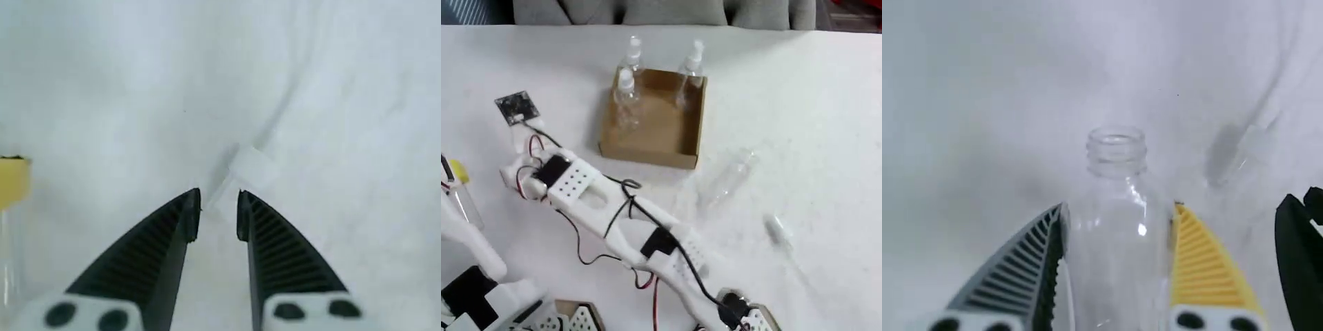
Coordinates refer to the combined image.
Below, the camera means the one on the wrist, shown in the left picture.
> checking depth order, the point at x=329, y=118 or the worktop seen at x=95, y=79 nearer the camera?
the point at x=329, y=118
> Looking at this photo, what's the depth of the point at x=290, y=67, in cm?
19.3 cm
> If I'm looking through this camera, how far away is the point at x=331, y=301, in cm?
7.7 cm
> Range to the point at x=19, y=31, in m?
0.257 m
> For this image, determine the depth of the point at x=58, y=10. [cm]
25.3 cm
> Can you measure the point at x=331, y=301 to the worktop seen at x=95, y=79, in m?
0.209 m
